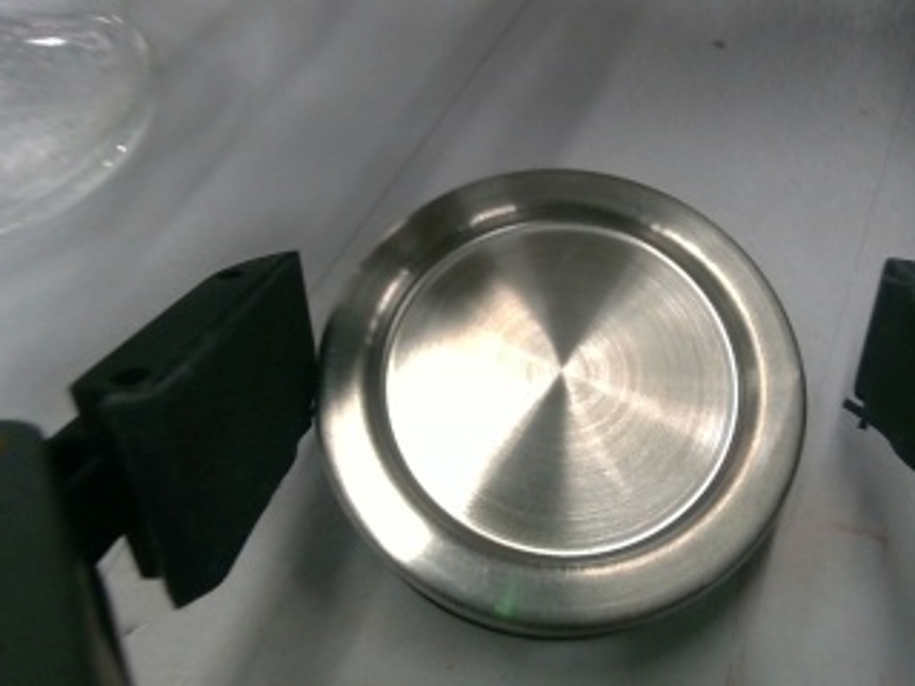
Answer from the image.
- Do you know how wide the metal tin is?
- roughly 6.8 centimeters
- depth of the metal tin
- 9.2 centimeters, roughly.
